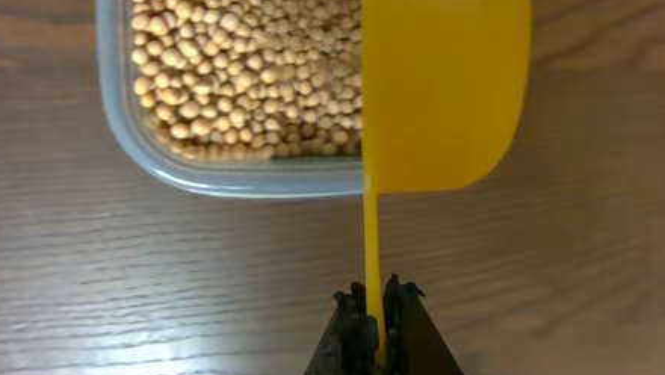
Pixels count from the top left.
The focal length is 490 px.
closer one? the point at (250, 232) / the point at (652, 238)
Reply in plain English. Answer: When the point at (250, 232) and the point at (652, 238) are compared by distance to the camera, the closer is the point at (250, 232).
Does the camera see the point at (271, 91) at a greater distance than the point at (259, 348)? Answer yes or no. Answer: no
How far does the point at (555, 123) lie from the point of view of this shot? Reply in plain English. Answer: The depth of the point at (555, 123) is 12.1 inches.
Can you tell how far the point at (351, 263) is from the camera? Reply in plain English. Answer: Measured from the camera, the point at (351, 263) is 11.5 inches away.
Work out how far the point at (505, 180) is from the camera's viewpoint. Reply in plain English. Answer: Looking through the camera, the point at (505, 180) is about 12.0 inches away.
